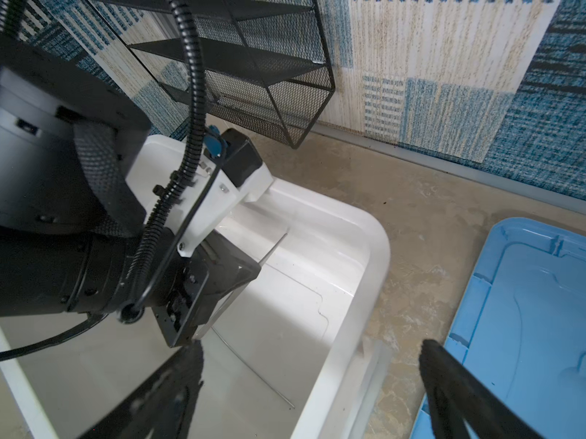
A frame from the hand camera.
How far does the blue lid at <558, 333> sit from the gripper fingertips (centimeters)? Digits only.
31.0
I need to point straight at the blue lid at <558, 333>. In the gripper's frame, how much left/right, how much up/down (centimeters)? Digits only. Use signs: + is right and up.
25.8, -12.9
